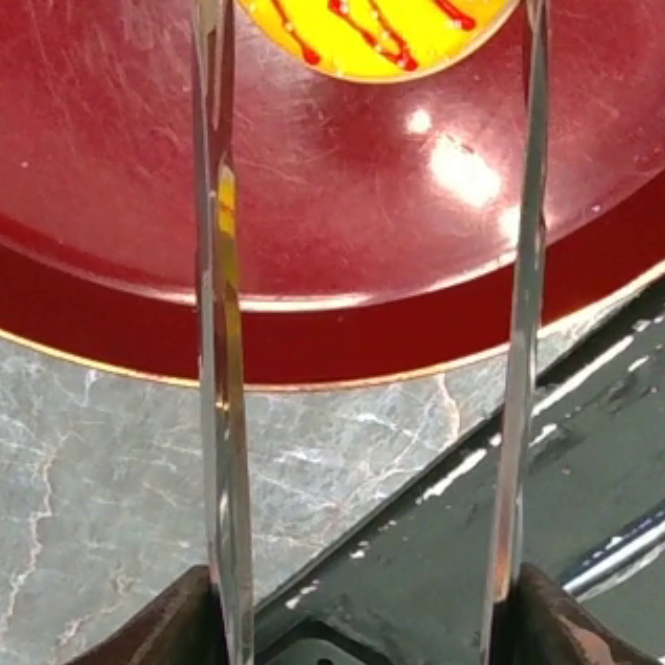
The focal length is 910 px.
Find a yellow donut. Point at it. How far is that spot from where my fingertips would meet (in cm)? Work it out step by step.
Where the fingertips would meet: at (363, 582), depth ≈ 14.9 cm
Yellow donut: at (370, 19), depth ≈ 17.5 cm
Ahead = object depth - fingertip depth = 17.5 - 14.9 = 2.6 cm
Right of the fingertips ≈ 0.1 cm
Down from the fingertips ≈ -10.6 cm
Straight-line distance = √(ahead² + right² + down²) = √(2.6² + 0.1² + (-10.6)²) = 10.9 cm
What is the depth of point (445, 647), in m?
0.337
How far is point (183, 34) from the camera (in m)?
0.208
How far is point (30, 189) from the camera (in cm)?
23.3
